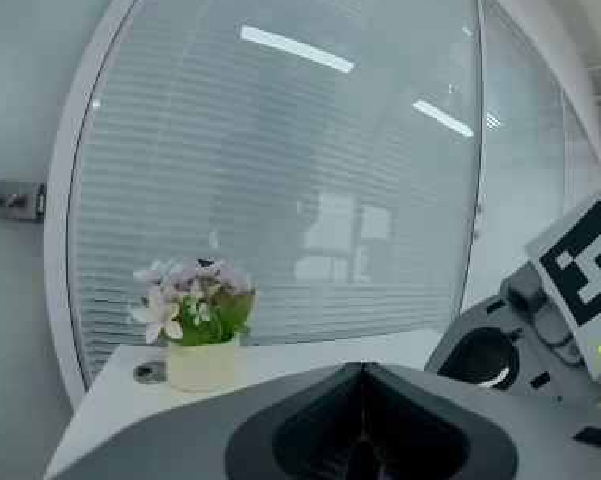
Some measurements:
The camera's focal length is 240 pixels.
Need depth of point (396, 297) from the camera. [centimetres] About 62.0cm from the camera.
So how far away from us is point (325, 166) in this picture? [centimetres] Somewhere near 53.3cm.
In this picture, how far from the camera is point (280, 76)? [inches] Roughly 19.1in from the viewpoint.
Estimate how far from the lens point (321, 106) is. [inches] 20.4in.
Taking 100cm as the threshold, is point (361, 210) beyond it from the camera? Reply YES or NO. NO
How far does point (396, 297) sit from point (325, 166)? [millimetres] Somewhere around 403mm.
